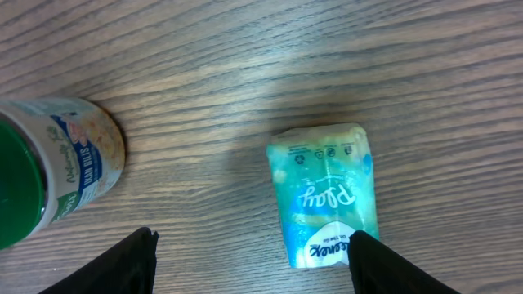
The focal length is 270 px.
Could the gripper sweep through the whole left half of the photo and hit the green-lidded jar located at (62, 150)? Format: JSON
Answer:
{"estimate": "yes"}
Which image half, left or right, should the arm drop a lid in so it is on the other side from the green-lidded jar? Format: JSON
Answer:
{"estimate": "right"}
